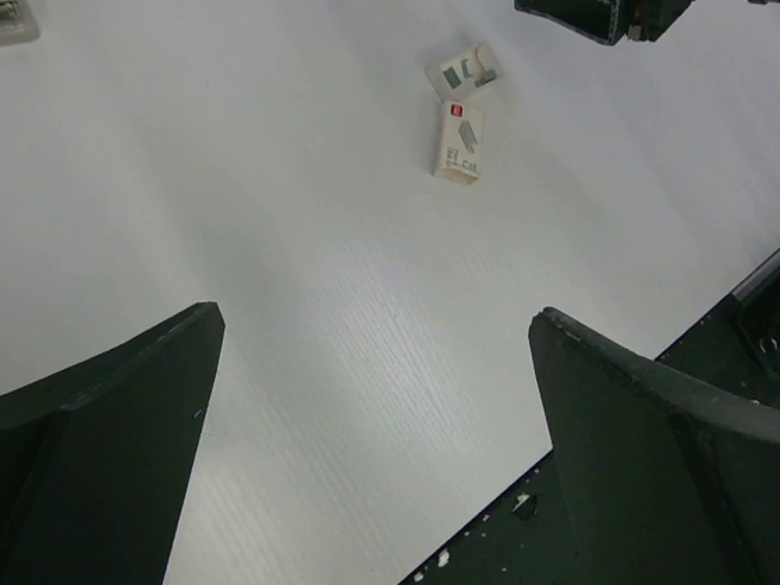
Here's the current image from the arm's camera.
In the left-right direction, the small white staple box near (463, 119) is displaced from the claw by 0.062 metres right.
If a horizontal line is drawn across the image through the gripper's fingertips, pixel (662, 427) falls below it.
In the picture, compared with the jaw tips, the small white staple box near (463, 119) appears higher.
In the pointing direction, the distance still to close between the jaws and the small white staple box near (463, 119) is 0.232 metres.
